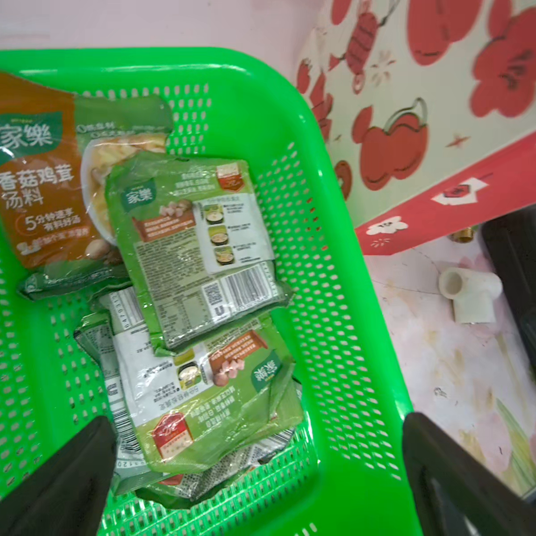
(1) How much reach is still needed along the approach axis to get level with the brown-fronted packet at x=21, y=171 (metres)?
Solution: 0.133 m
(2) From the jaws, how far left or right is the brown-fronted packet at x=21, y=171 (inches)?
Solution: 6.0 in left
